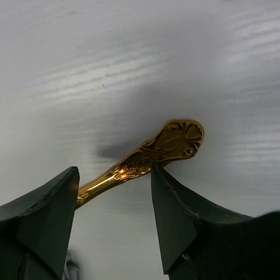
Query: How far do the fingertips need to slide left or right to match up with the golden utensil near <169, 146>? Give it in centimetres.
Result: 3.4 to the right
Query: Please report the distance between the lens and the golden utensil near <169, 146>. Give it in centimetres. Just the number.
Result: 14.5
